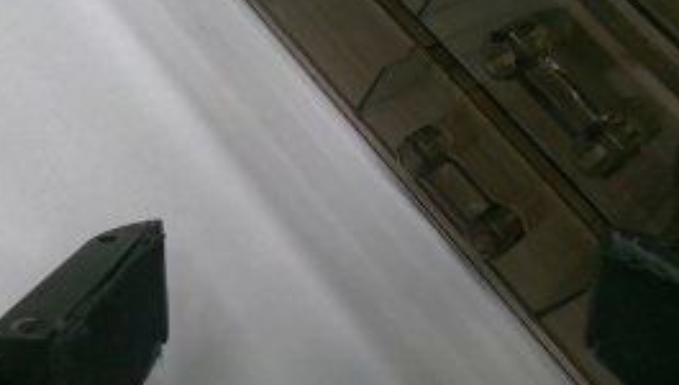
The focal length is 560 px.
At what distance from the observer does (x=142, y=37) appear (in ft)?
0.474

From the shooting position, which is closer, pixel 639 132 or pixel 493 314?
pixel 639 132

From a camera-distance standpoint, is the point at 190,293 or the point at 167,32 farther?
the point at 167,32

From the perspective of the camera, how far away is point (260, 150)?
0.458ft

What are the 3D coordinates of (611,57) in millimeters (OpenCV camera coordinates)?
(48, -24, 102)

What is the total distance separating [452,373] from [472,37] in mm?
75

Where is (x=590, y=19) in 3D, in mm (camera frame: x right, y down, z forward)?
(45, -31, 102)

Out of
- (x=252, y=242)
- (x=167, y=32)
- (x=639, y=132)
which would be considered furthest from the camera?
(x=167, y=32)

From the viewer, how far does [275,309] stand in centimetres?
11.9

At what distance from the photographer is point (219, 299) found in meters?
0.116

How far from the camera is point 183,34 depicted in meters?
0.150

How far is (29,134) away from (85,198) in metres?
0.020

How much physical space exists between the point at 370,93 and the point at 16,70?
8.5cm

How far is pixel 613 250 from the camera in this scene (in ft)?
0.286

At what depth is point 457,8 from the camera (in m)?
0.119

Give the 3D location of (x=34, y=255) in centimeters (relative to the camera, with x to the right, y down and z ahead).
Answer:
(-6.0, 1.2, 10.7)

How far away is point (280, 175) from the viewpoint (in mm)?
138

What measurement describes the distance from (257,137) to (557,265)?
0.078 metres

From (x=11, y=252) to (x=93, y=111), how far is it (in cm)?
3.8

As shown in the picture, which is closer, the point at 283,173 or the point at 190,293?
the point at 190,293

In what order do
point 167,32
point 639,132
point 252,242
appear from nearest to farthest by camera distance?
point 639,132
point 252,242
point 167,32

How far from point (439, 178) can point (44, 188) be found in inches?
3.44

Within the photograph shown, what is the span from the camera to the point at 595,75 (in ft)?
0.341
